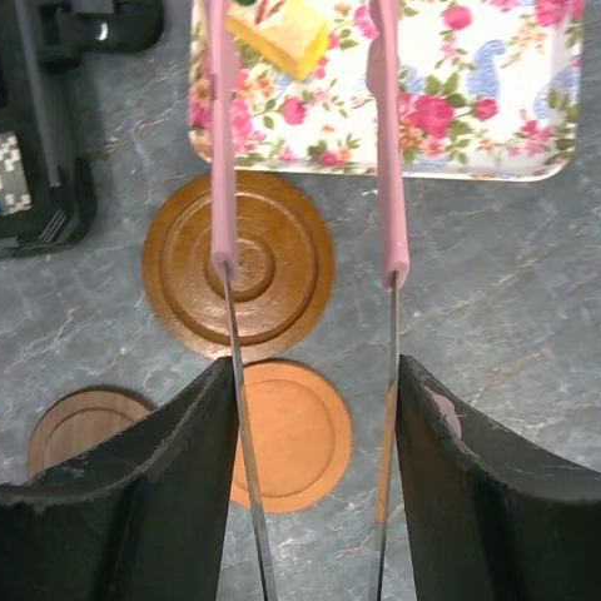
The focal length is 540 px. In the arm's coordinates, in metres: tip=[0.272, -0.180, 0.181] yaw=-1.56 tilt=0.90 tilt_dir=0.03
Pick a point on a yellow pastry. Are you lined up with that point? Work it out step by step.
Yellow pastry: at (286, 28)
Going straight down, the gripper lands at: (326, 338)
Offset right in the image ≈ -0.018 m
Offset up in the image ≈ 0.161 m
Image right, in the arm's axes = (cos(yaw), sin(yaw)) = (cos(-1.56), sin(-1.56)) = (0.011, -1.000)
Image up, in the arm's axes = (-sin(yaw), cos(yaw)) = (1.000, 0.011)
Move = offset right * image right + offset up * image up = -0.018 * (0.011, -1.000) + 0.161 * (1.000, 0.011) = (0.161, 0.020) m
Goal = tip + move = (0.272, -0.180) + (0.161, 0.020) = (0.433, -0.160) m
Distance to move = sqrt(0.161^2 + 0.020^2) = 0.162 m
Lined up (within 0.02 m)? 0.162 >= 0.02, so no
